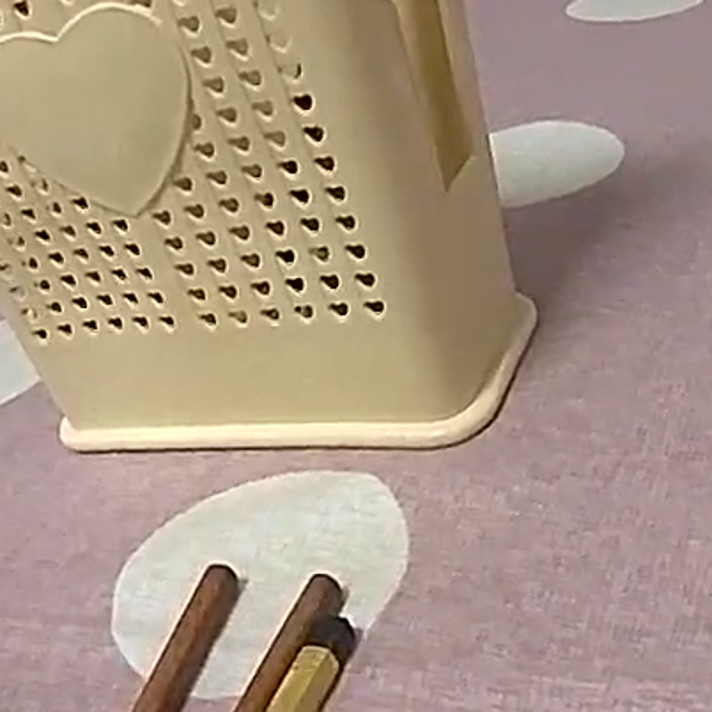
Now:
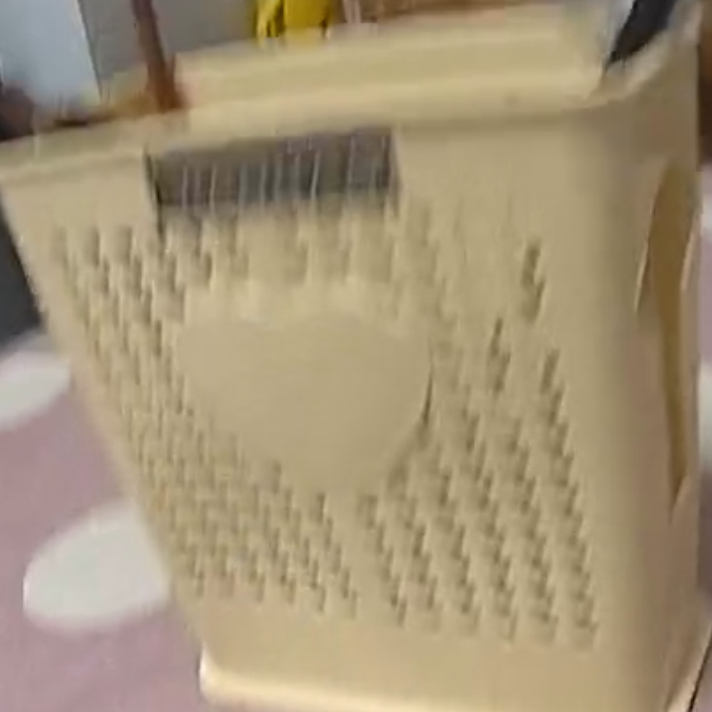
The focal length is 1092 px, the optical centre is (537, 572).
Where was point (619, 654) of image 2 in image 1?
[410, 331]
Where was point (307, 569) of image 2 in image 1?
[126, 302]
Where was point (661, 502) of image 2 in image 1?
[430, 176]
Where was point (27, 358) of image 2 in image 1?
out of view
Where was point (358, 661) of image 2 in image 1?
[185, 381]
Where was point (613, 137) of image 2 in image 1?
out of view
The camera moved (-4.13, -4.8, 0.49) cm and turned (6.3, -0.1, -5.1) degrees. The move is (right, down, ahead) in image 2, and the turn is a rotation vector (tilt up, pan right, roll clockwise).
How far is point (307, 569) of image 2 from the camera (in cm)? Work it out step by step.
Same point in image 1: (126, 302)
Lens distortion: too large to triangulate
Depth ≈ 24.4 cm
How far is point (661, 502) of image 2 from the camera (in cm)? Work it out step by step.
Same point in image 1: (430, 176)
Lens distortion: too large to triangulate
Depth ≈ 21.4 cm
